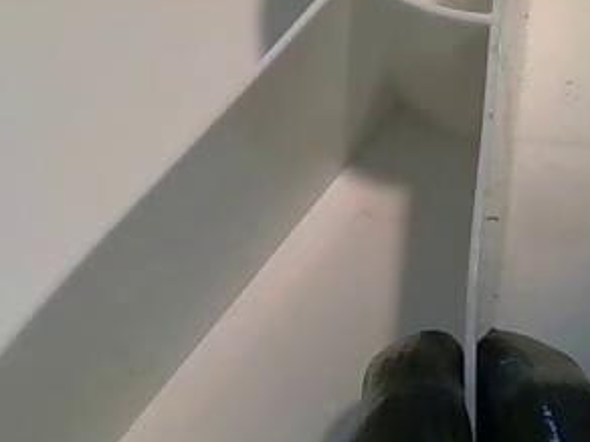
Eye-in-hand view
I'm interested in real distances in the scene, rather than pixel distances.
Any idea how far point (x=283, y=402) is from point (x=520, y=271)?
Approximately 43 millimetres.
Compute the depth of point (x=205, y=45) in camera coordinates.
Approximately 163 millimetres.
Tell me the distance from the viewpoint to point (x=312, y=23).
Approximately 122 millimetres.
Give me the depth of point (x=520, y=271).
Approximately 124 millimetres.
Is point (x=546, y=233) farther from the camera than point (x=502, y=418), or is it the other way around?
Point (x=546, y=233).
Point (x=283, y=402) — depth?
Approximately 131 millimetres.
